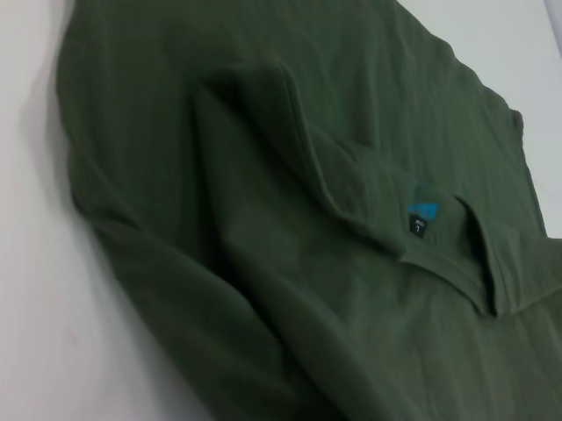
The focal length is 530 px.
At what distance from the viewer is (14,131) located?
187mm

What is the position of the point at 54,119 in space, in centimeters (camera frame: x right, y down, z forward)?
(-8.2, -3.5, 20.0)

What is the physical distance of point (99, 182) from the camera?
0.647ft

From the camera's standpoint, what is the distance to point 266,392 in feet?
0.70

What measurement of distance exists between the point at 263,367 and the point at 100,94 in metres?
0.13

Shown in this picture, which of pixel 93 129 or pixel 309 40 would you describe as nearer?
pixel 93 129

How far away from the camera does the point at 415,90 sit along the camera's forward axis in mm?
425

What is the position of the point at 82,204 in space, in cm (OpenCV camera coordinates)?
(-6.9, -0.3, 19.3)

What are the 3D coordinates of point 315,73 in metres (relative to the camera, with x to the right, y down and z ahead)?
(0.025, -0.089, 0.336)

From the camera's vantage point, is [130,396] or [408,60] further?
[408,60]

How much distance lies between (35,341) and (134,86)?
0.366ft

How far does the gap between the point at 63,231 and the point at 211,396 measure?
83mm

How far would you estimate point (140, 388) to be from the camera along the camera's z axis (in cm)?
18.9

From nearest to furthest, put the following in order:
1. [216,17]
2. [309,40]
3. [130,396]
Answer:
[130,396] → [216,17] → [309,40]

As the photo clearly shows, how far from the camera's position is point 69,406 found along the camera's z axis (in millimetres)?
170

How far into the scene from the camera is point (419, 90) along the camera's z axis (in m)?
0.43

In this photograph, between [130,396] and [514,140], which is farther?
[514,140]

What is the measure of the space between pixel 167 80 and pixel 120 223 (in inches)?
3.02

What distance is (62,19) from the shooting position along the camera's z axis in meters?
0.22

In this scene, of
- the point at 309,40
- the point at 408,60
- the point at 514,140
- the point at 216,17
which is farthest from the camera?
the point at 514,140

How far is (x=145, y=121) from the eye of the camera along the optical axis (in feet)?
0.73

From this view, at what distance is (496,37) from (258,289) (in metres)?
0.60
